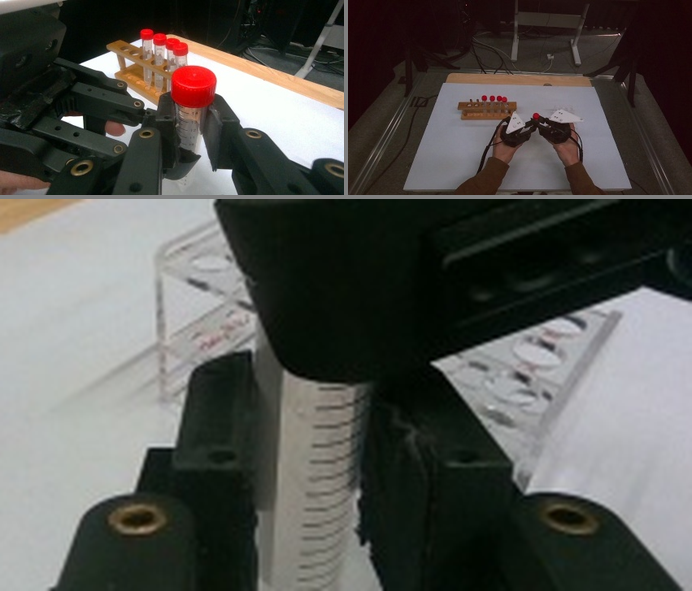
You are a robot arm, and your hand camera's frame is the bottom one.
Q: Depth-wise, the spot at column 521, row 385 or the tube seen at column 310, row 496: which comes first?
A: tube seen at column 310, row 496
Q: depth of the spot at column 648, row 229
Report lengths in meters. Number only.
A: 0.074
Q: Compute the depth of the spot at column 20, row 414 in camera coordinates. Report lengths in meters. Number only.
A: 0.282
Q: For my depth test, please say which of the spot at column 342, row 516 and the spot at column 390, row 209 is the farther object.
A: spot at column 342, row 516
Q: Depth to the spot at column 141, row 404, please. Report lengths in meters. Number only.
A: 0.298
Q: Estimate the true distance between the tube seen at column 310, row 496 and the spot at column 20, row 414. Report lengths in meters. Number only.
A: 0.232
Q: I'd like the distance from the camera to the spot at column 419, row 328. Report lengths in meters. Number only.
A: 0.078
